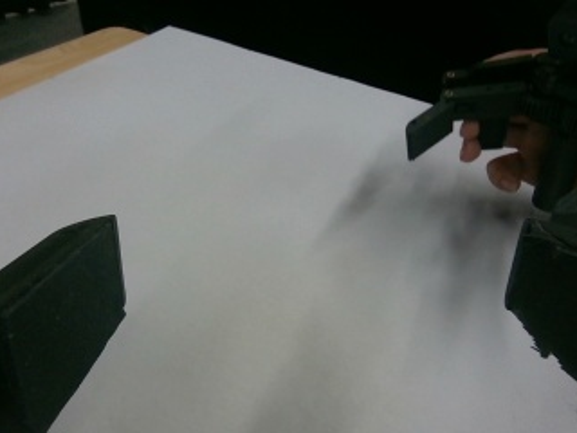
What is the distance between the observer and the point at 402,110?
439 mm

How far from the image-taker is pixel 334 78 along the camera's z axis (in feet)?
1.57

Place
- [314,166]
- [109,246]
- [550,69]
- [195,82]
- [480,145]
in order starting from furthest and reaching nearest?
1. [195,82]
2. [314,166]
3. [480,145]
4. [550,69]
5. [109,246]

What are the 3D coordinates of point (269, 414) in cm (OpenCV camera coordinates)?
(-0.9, 9.8, 19.2)

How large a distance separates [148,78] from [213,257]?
0.26 m

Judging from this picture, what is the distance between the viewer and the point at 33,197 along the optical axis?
274 millimetres

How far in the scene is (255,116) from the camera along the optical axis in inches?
15.42

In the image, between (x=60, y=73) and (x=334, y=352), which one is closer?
(x=334, y=352)

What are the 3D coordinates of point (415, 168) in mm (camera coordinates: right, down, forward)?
(116, -44, 361)

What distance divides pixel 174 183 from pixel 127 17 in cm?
104.0

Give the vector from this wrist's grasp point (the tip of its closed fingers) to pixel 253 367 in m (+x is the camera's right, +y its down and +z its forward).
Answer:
(-0.025, 0.073, 0.095)

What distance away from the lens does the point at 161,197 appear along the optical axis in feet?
0.96

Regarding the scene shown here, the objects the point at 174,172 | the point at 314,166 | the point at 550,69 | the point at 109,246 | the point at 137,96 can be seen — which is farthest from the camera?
the point at 137,96

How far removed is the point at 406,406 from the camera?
8.05 inches

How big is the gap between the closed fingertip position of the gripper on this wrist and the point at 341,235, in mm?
177

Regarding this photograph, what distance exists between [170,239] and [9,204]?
11.6 centimetres

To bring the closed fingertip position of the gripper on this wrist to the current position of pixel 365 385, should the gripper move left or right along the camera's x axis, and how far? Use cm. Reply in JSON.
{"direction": "right", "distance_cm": 3.4}

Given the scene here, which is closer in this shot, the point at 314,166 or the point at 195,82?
the point at 314,166

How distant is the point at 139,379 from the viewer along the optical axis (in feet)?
0.64

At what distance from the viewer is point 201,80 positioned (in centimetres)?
43.0

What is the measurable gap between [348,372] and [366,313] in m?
0.04

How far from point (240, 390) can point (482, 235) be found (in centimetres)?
21.9

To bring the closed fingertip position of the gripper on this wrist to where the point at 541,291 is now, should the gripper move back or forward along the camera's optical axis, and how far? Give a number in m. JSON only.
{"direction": "back", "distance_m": 0.037}

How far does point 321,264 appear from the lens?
26.6cm

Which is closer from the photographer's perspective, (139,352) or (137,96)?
(139,352)

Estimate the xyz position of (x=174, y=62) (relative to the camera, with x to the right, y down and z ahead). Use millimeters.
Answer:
(-135, -181, 455)

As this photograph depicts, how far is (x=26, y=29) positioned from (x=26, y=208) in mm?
2169
